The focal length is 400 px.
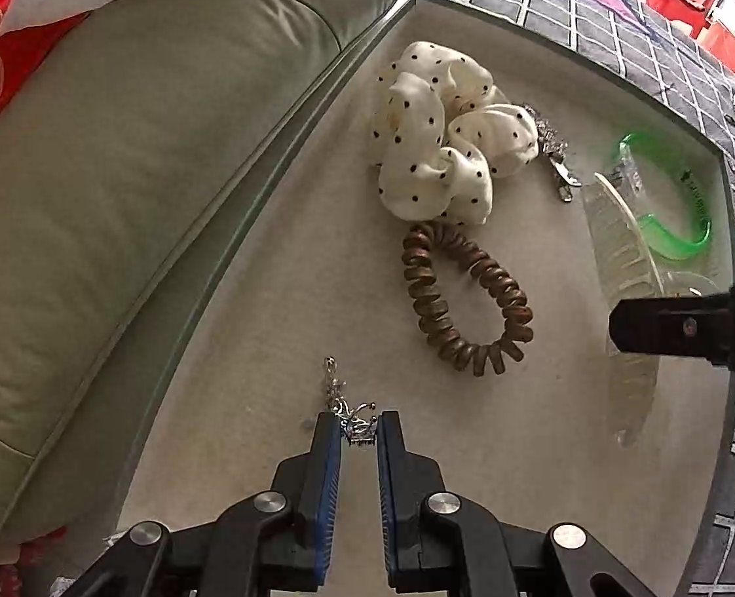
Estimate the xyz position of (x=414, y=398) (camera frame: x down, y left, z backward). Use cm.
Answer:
(3.6, -1.7, -14.3)

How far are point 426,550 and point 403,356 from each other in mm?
84

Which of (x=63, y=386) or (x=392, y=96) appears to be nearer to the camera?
(x=392, y=96)

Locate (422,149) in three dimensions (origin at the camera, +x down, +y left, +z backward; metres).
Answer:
(-0.052, -0.019, -0.134)

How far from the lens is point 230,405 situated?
0.138 metres

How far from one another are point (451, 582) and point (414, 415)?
7.8 cm

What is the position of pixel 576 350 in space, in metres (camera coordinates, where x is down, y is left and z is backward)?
(0.021, -0.087, -0.153)

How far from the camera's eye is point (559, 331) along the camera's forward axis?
0.155m

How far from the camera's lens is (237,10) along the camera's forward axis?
339 millimetres

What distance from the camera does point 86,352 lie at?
0.294 metres

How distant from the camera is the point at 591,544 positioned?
2.38 inches

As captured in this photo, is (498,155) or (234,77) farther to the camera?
(234,77)

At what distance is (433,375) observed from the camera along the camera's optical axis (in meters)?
0.146

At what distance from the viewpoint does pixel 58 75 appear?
32.1 cm

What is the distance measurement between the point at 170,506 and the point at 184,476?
0.014 meters

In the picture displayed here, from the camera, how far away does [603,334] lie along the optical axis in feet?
0.510

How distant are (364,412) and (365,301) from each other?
0.137 feet

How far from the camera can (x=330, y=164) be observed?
16.7 centimetres

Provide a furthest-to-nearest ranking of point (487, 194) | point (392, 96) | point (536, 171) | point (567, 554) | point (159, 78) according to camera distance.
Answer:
point (159, 78)
point (536, 171)
point (487, 194)
point (392, 96)
point (567, 554)

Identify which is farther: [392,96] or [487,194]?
[487,194]

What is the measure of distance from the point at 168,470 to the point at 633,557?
0.199 m

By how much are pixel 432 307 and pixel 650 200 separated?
15.5 cm

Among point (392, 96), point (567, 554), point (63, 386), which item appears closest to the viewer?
point (567, 554)
